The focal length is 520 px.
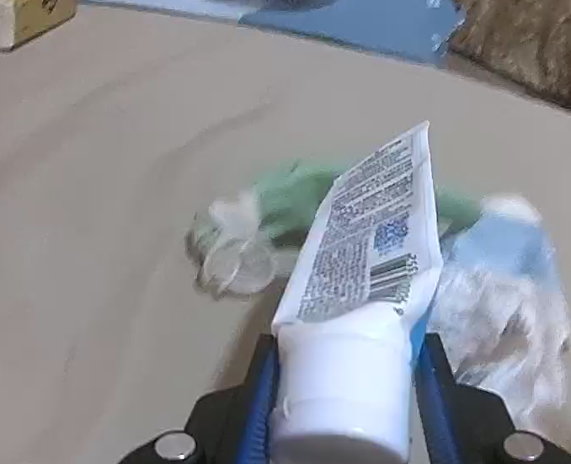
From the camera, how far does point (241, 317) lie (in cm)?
23.4

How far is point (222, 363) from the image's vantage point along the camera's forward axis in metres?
0.21

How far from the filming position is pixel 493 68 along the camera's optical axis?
210.2 cm

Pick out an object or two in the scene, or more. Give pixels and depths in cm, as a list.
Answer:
- tube [359,255]: 13.5 cm

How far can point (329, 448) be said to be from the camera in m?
0.09

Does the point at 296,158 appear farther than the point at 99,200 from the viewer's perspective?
Yes

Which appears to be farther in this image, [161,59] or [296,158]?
[161,59]

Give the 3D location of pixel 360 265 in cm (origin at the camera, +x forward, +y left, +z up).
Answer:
(13.0, -1.9, -0.9)

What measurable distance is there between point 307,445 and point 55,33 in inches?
20.54

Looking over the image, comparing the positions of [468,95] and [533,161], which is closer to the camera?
[533,161]

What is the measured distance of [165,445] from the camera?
0.08 metres

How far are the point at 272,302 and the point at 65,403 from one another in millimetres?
107

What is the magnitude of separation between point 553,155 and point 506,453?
40.5cm

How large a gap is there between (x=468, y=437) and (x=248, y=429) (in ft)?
0.12

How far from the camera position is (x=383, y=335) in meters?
0.10

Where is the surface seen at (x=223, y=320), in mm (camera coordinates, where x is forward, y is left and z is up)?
(232, 28, -40)

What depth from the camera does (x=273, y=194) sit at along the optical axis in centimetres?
25.2

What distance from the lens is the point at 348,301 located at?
11.5 centimetres
